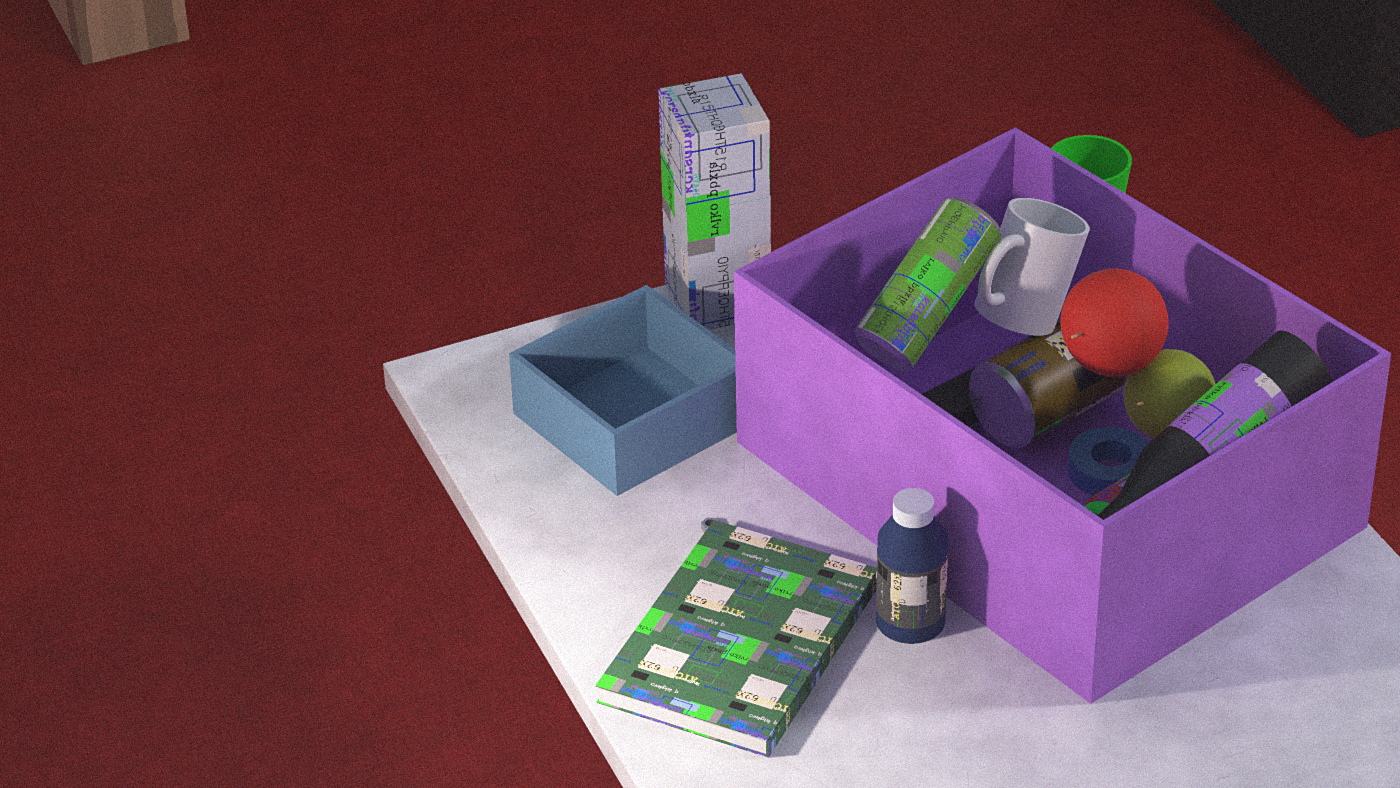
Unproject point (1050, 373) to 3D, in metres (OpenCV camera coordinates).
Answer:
(0.275, -0.016, 2.585)

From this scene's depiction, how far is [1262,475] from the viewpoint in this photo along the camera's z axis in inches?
94.59

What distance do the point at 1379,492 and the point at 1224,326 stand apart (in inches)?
45.36

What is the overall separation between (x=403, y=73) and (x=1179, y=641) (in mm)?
2161

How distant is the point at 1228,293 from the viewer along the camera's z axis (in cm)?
255.1

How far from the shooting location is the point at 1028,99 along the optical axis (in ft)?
14.083

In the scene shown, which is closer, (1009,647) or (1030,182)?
(1009,647)

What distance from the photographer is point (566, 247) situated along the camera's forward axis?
13.309ft

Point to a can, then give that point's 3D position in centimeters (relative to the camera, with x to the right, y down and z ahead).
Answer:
(928,283), at (17.5, -8.5, 252.2)

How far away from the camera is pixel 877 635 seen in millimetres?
2462

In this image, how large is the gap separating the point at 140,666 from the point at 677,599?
1.169 meters

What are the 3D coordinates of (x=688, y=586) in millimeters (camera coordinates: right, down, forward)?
(-9, 145, 2483)

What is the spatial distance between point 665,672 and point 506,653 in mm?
1092

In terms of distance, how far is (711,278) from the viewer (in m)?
2.729

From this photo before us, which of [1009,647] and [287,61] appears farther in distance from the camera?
[287,61]

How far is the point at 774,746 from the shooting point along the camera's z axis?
236.9 centimetres

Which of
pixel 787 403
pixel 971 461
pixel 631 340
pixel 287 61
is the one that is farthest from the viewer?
pixel 287 61

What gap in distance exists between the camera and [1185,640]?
2.445 m

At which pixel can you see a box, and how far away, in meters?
[713, 192], 2.676 meters
